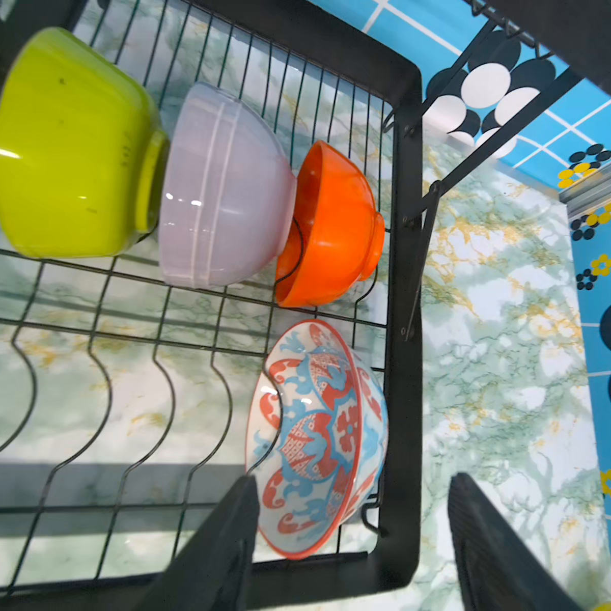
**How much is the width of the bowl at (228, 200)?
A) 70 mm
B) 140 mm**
A

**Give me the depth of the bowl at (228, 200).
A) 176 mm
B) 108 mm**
A

